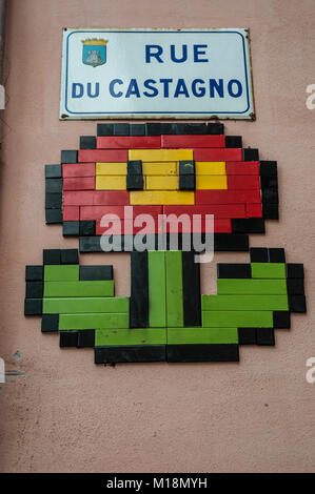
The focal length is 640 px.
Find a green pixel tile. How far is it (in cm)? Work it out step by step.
Position in the image: (85, 305)
Edges: (43, 306), (129, 304)
Size in pixels = √((129 - 43)² + (306 - 304)²) = 86 px
Actual size ≈ 19.7 cm
Depth = focal length · actual size / size in pixels = 640 · 19.7 / 86 = 146.6 cm
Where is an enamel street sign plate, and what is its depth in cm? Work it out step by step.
Position in the image: (155, 75)
Edges: (62, 75), (250, 75)
Size in pixels = 250 - 62 = 188 px
Actual size ≈ 47.4 cm
Depth = focal length · actual size / size in pixels = 640 · 47.4 / 188 = 161.4 cm
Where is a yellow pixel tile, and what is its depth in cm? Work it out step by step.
Position in the image: (160, 155)
Edges: (129, 155), (193, 155)
Size in pixels = 193 - 129 = 64 px
Actual size ≈ 15.6 cm
Depth = focal length · actual size / size in pixels = 640 · 15.6 / 64 = 156.0 cm
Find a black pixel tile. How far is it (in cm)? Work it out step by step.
Position in the image: (139, 290)
Edges: (139, 252), (139, 327)
Size in pixels = 327 - 252 = 75 px
Actual size ≈ 17.3 cm
Depth = focal length · actual size / size in pixels = 640 · 17.3 / 75 = 147.6 cm
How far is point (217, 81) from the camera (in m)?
1.621
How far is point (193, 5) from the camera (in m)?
1.696
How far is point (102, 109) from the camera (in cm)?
160.1
